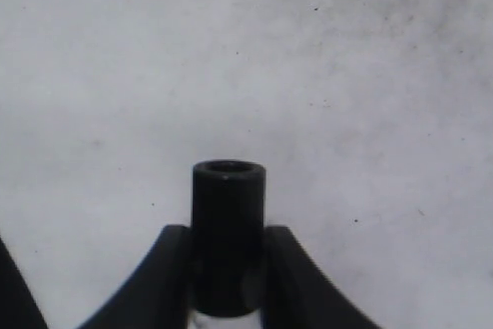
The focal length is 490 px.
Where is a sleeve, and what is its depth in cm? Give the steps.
Pixel: (229, 197)
Endpoints: (227, 317), (228, 160)
Span in the image = sqrt((228 - 227)^2 + (317 - 160)^2) = 157 px
True span: about 3.7 cm
Depth = focal length * true span / span in the image = 490 * 3.7 / 157 = 11.5 cm
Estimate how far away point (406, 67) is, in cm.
28.7
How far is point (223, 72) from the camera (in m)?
0.28
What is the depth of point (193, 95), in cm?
27.6
